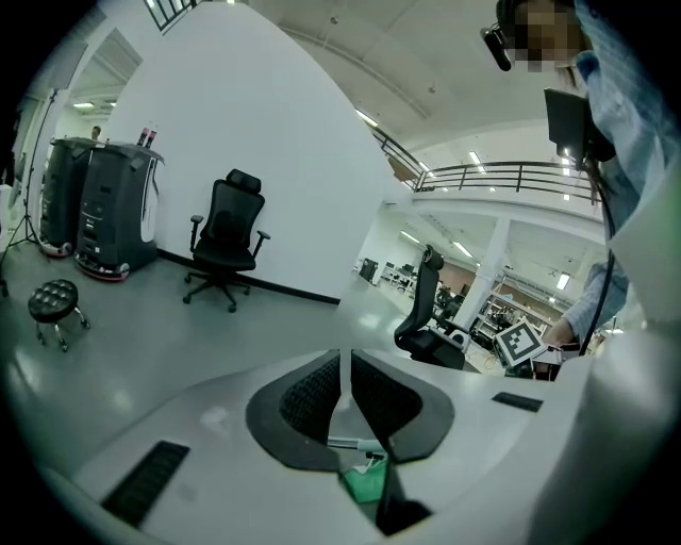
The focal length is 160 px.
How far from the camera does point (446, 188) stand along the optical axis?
3.469 m

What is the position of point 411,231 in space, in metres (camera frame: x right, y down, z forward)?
(2.560, -1.553, 5.745)

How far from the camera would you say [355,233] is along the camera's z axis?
2125 mm

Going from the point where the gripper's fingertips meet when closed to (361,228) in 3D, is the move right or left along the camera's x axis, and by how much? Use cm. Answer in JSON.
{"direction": "right", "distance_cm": 22.9}

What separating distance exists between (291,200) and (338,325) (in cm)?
154.7

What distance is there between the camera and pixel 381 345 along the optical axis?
5.919 ft

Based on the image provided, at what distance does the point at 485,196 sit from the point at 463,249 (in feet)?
9.224

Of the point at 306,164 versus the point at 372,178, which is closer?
the point at 306,164

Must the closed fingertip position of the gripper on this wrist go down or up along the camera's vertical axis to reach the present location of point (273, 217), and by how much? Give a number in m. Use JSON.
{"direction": "up", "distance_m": 0.663}

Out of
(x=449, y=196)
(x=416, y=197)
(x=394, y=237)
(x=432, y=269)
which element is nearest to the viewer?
(x=432, y=269)

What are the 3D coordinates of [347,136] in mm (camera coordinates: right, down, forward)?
(43, -1625, 1588)

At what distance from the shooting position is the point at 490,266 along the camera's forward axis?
2.031m

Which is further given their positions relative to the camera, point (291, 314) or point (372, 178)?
point (372, 178)

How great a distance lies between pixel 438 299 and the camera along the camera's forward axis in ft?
18.229

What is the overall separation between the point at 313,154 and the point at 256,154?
610 mm

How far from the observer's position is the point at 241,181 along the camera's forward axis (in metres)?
1.309

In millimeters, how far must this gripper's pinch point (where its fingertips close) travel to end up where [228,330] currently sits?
1333

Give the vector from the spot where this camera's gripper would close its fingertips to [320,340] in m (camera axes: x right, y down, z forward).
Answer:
(-0.227, 0.595, 1.349)

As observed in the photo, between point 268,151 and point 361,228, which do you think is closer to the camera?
point 268,151

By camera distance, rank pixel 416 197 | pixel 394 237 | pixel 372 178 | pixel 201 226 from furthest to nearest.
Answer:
pixel 394 237 > pixel 416 197 > pixel 372 178 > pixel 201 226

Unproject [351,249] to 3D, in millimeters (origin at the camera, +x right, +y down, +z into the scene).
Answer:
(108, -312, 2184)

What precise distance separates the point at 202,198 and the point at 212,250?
71.2 centimetres

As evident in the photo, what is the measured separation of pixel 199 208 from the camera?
4.245ft

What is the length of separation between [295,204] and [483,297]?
3036 mm

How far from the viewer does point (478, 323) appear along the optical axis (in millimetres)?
2369

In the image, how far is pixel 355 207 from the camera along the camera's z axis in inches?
78.14

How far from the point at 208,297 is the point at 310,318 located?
1.059m
